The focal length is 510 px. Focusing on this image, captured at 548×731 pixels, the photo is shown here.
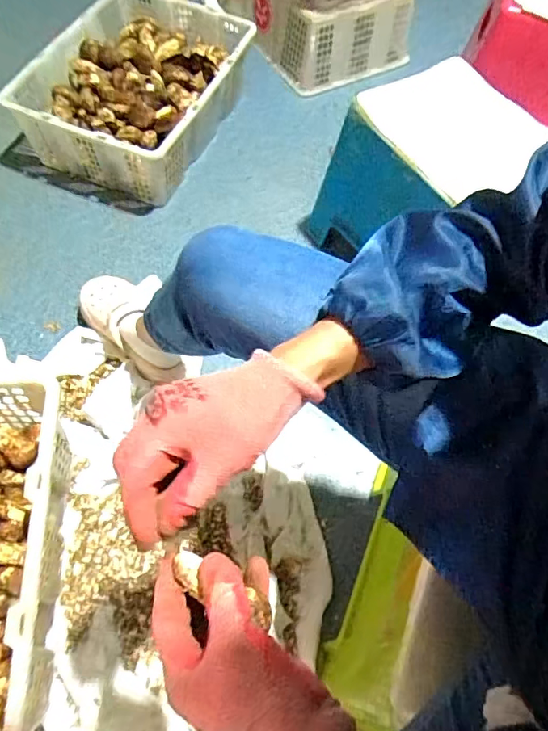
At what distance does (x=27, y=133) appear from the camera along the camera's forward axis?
3.241 feet

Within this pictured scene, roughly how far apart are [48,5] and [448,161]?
1133mm

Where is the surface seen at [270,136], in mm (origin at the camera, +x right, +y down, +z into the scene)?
(-8, -530, 1159)

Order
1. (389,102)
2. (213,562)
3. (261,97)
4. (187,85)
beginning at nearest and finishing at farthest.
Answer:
(213,562)
(389,102)
(187,85)
(261,97)

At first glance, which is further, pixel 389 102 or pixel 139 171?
pixel 139 171

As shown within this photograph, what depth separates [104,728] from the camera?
2.052 feet

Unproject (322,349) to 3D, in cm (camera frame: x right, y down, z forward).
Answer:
(3.2, -1.1, 34.1)

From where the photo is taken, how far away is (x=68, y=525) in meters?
0.741

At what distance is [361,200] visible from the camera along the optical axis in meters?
0.895

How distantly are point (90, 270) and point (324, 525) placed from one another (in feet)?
2.032

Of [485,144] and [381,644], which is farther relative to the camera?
[485,144]

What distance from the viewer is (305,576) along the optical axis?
75.1 centimetres

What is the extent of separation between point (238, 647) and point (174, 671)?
0.050 m

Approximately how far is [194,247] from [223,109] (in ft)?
2.706

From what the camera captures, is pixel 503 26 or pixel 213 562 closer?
pixel 213 562

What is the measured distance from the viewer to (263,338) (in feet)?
1.438

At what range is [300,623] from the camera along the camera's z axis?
0.724 meters

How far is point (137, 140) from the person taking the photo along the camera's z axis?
98.8 centimetres

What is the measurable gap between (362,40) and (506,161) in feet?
1.557

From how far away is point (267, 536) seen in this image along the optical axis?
2.517 feet

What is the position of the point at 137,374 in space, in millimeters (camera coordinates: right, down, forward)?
(-229, 15, 858)

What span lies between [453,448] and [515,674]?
149 millimetres

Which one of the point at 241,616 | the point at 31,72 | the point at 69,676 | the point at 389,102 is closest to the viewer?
the point at 241,616
